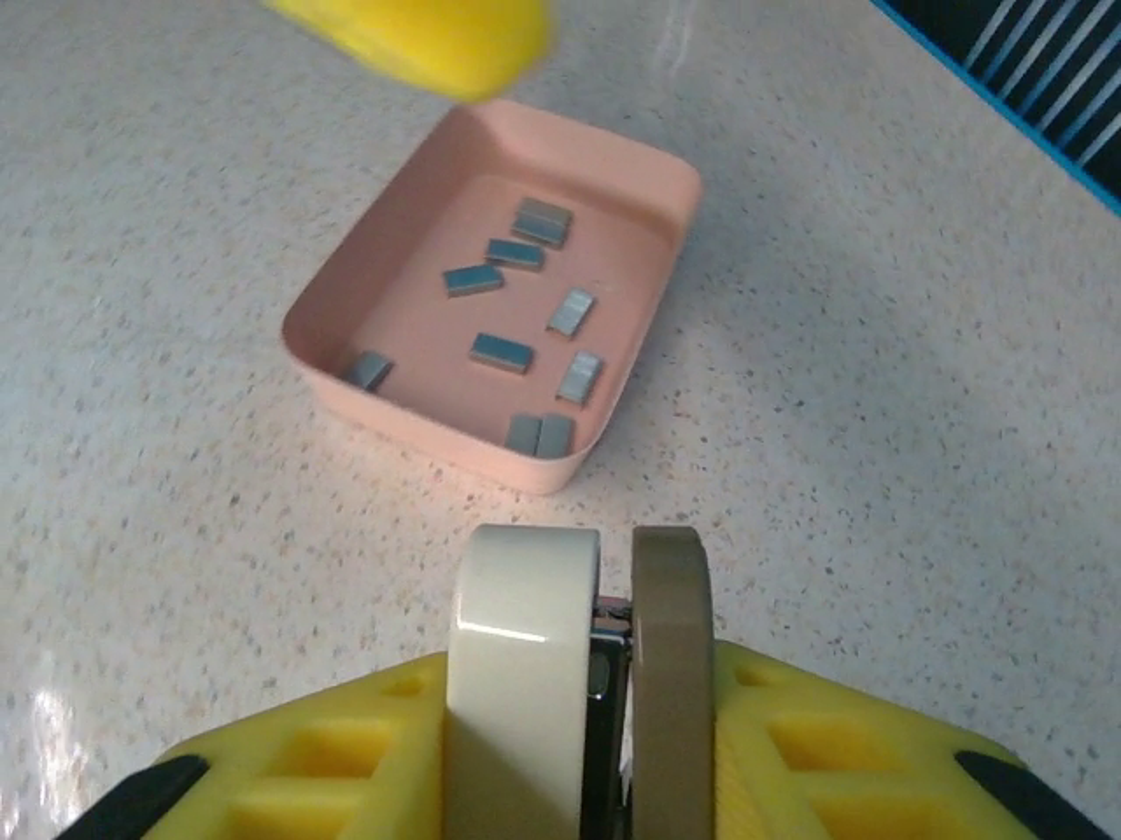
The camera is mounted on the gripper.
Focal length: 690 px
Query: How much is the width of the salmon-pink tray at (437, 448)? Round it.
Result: Around 14 cm
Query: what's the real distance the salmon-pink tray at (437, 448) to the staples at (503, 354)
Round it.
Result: Around 6 cm
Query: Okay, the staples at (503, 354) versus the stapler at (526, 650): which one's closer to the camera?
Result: The stapler
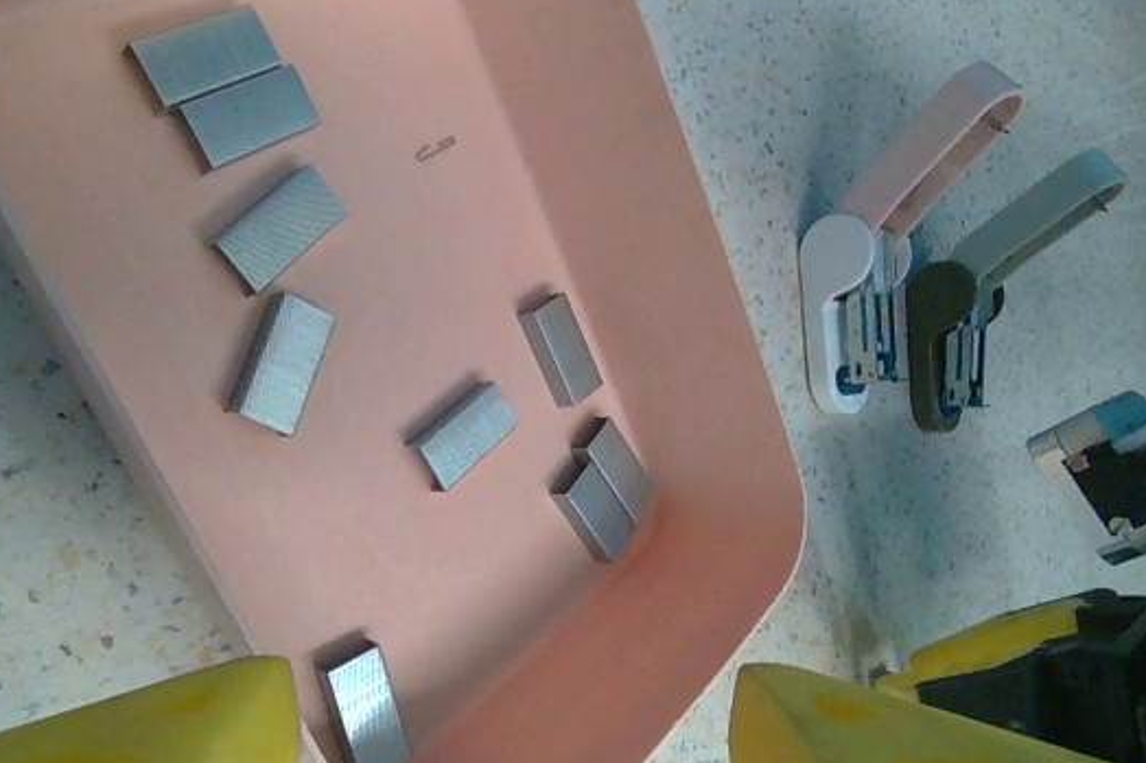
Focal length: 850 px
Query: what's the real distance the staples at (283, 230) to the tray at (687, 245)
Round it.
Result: Around 9 cm
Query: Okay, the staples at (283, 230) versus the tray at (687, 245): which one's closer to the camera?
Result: The staples
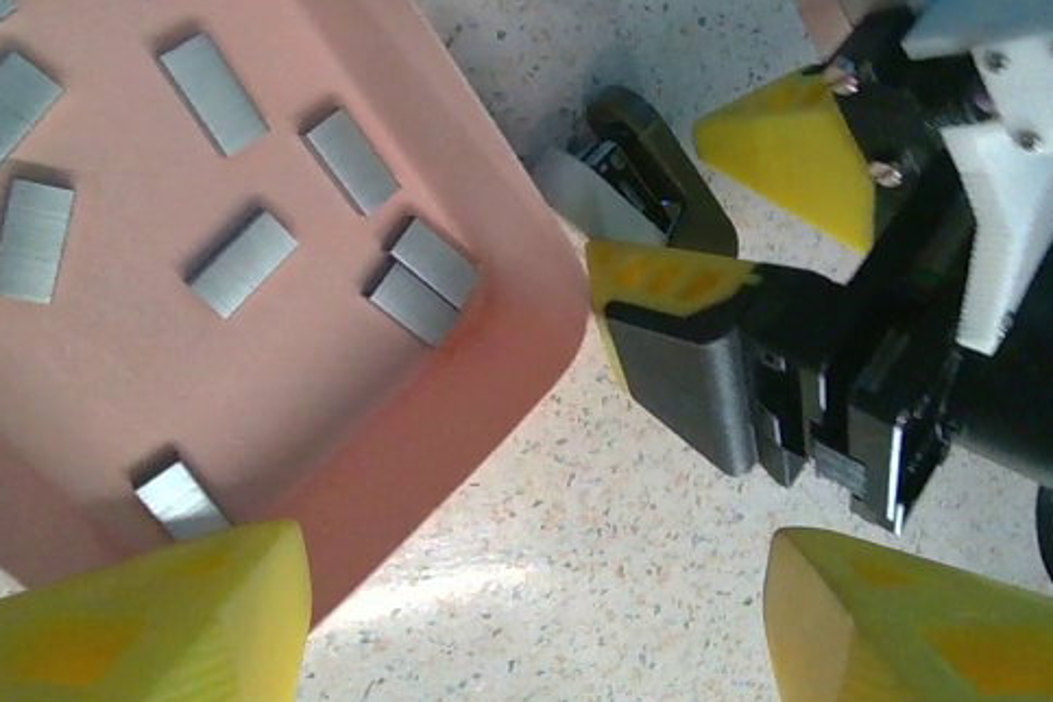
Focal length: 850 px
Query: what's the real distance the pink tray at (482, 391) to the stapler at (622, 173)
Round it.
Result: Around 7 cm
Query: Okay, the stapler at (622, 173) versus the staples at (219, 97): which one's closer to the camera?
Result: The staples
